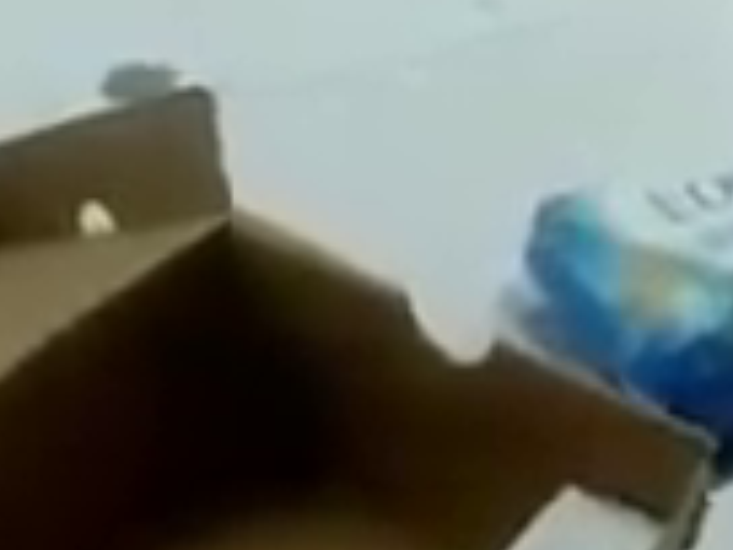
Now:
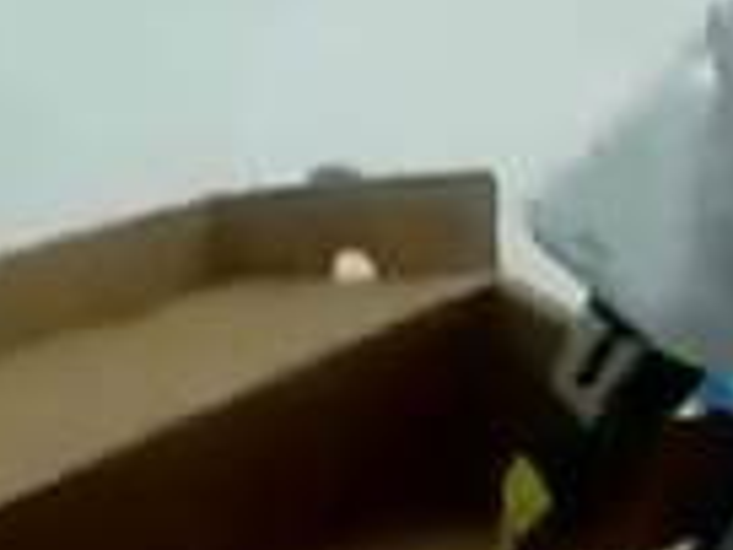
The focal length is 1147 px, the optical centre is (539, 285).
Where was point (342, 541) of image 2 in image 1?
[133, 544]
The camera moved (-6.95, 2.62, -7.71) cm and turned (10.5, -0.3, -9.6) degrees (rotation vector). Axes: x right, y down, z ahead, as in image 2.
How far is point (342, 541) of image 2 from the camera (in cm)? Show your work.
Match in image 1: (133, 544)
Lens distortion: too large to triangulate
Depth ≈ 38.6 cm
